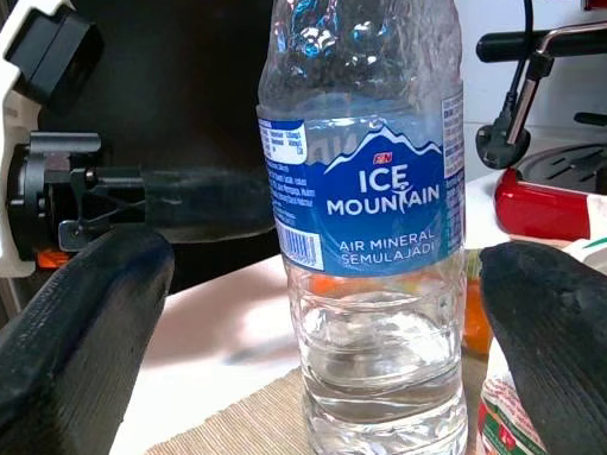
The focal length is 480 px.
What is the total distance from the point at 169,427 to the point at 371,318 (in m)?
0.14

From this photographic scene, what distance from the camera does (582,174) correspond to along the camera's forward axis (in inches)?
16.33

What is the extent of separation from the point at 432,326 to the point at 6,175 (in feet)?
0.58

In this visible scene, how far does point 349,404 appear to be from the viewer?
0.16m

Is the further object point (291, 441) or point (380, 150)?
point (291, 441)

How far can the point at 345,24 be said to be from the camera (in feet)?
0.38

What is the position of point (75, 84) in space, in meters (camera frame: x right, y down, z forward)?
(-0.103, -0.064, 0.209)

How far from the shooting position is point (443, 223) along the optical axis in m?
0.14

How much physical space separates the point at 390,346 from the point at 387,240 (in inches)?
1.38

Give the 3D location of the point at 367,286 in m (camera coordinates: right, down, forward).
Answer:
(0.018, 0.017, 0.136)

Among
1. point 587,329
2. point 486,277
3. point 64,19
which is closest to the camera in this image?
point 587,329

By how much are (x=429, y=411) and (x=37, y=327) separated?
0.434ft

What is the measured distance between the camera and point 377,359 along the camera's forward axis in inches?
5.86

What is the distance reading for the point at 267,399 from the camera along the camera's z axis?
23.8cm

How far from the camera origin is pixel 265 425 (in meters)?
0.22

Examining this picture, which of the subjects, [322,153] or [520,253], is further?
[322,153]

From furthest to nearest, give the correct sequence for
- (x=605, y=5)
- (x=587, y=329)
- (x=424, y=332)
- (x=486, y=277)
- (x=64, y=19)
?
(x=605, y=5), (x=64, y=19), (x=424, y=332), (x=486, y=277), (x=587, y=329)

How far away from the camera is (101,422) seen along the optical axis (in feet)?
0.23

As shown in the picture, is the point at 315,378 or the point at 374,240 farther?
the point at 315,378

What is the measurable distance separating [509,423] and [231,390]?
140 mm

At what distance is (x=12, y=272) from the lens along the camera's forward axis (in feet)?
0.68

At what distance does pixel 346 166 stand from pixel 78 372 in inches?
3.22

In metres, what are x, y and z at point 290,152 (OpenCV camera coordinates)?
(-0.004, -0.020, 0.129)
